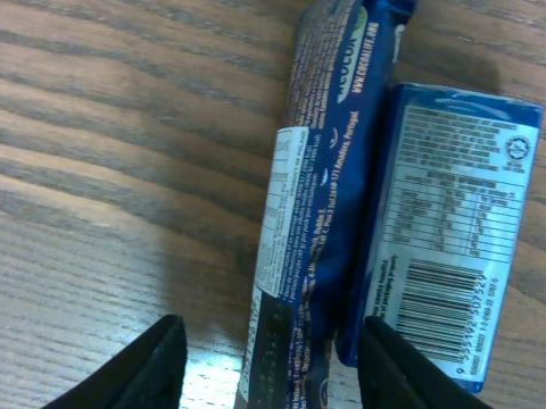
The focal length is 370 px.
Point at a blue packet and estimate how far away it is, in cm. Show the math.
Location: (462, 134)
Endpoints: (367, 218), (513, 250)
Apparent span = √((513 − 367)² + (250 − 218)²) = 149 px
Physical span ≈ 3.9 cm
Depth = focal length × physical span ÷ apparent span = 370 × 3.9 ÷ 149 = 9.7 cm
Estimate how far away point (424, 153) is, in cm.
9.5
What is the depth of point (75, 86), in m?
0.117
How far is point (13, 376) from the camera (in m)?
0.122
